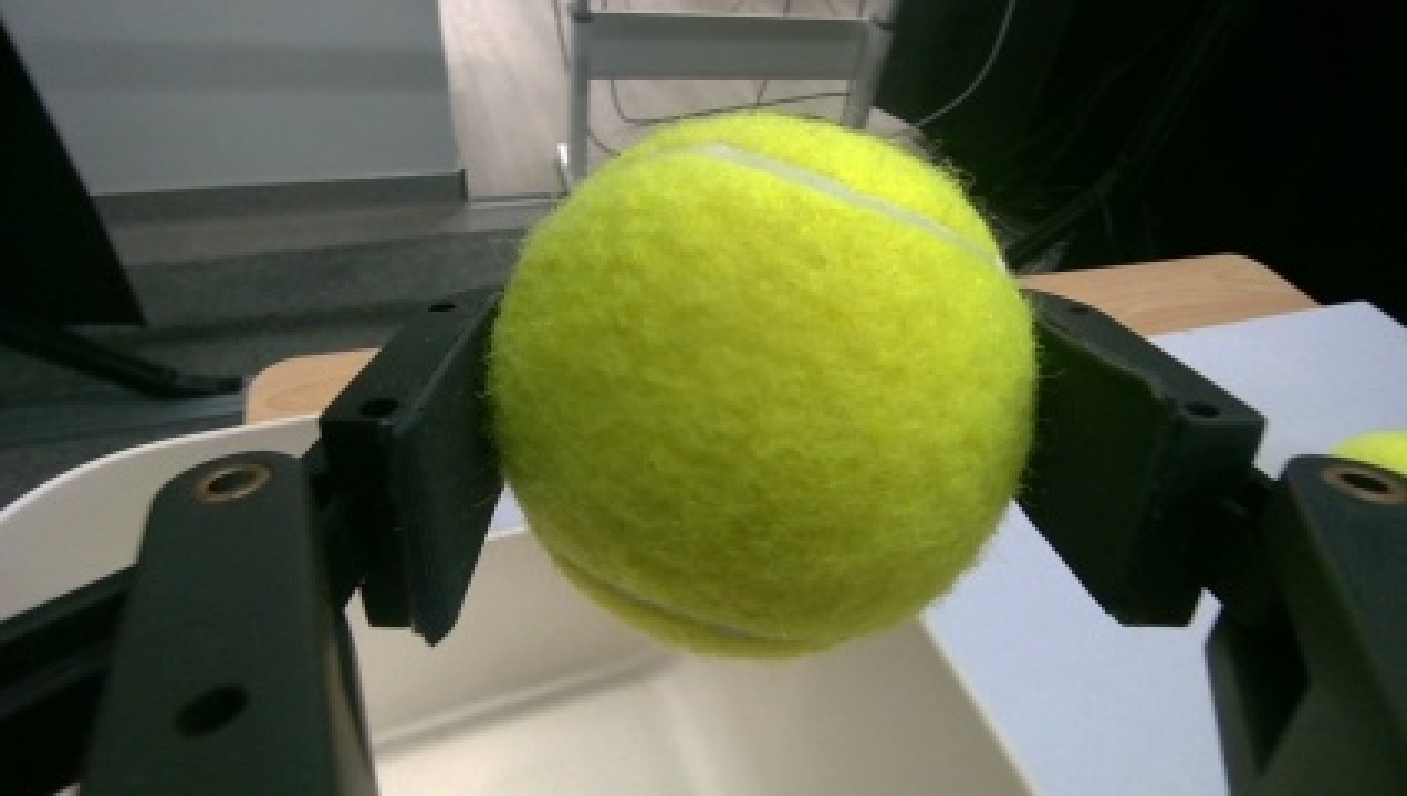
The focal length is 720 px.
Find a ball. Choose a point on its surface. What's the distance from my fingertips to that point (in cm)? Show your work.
Where the fingertips would meet: pixel (734, 366), depth ≈ 10.8 cm
Ball: pixel (764, 373), depth ≈ 7.6 cm
Ahead = object depth - fingertip depth = 7.6 - 10.8 = -3.2 cm
Right of the fingertips ≈ 0.2 cm
Down from the fingertips ≈ 0.2 cm
Straight-line distance = √(ahead² + right² + down²) = √((-3.2)² + 0.2² + 0.2²) = 3.2 cm
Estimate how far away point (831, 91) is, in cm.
246.1
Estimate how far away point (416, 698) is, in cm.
25.0
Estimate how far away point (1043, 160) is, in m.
1.717
